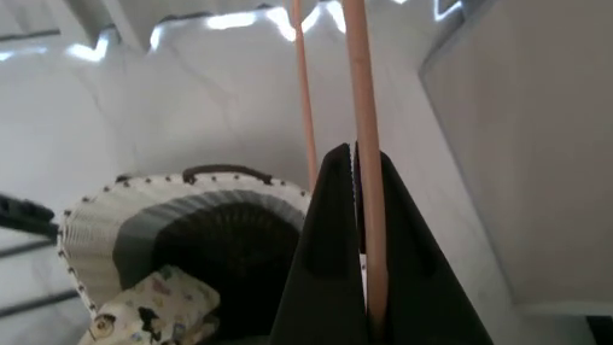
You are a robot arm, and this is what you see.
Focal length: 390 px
The distance from the camera to the point at 208,121 is one hundred eighteen centimetres.
The range from the camera to the point at 163,146 is one hundred fifteen centimetres.
distance from the point at 157,215 to the point at 494,223 is roughly ninety-three centimetres
